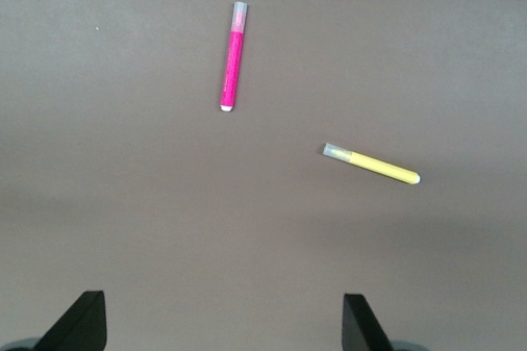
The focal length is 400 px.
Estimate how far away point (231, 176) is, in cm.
54.3
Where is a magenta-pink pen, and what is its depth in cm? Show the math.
Position in the image: (230, 77)
Edges: (226, 111), (241, 3)
Size in the image = √((241 - 226)² + (111 - 3)²) = 109 px
True size ≈ 13.4 cm
Distance from the camera = focal length · true size / size in the image = 400 · 13.4 / 109 = 49.2 cm
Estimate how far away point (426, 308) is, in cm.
57.8
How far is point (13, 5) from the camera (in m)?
0.50
